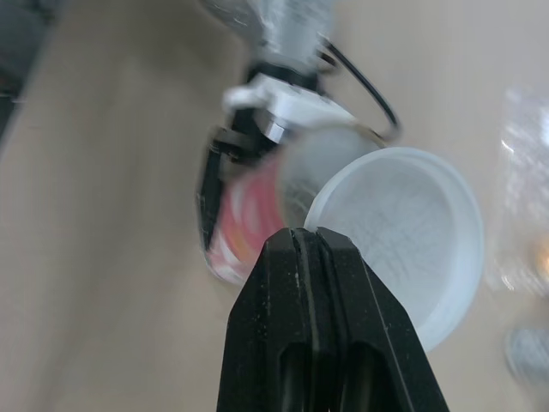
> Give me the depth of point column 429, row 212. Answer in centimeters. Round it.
13
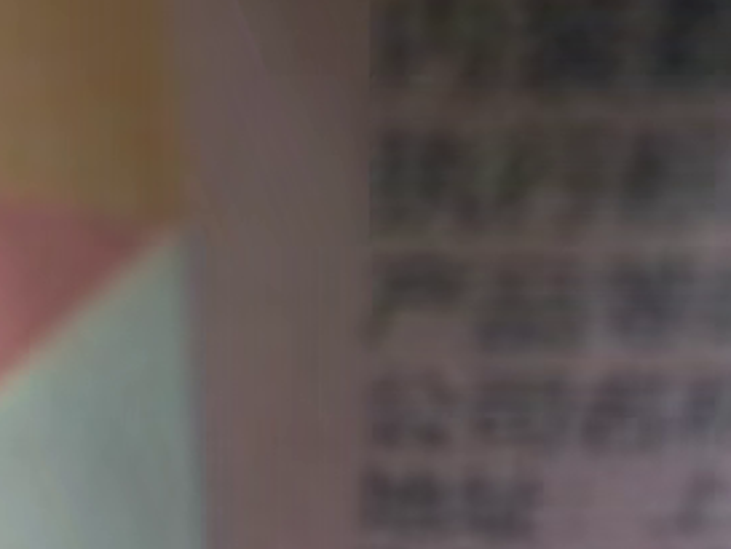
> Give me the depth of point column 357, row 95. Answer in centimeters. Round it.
4
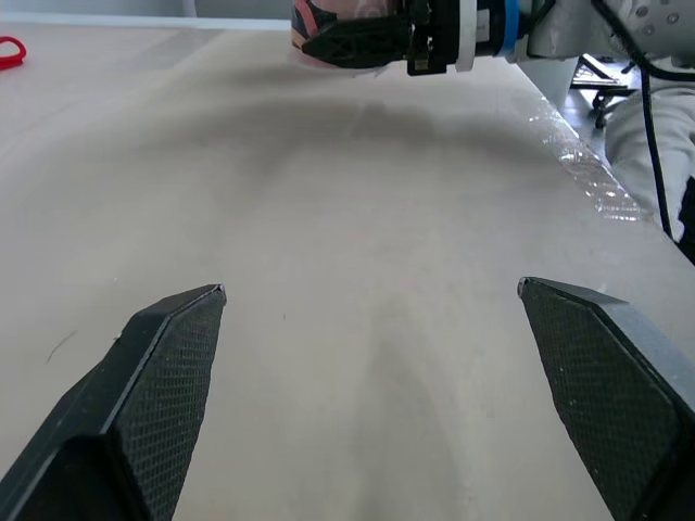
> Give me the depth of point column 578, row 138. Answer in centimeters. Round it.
29
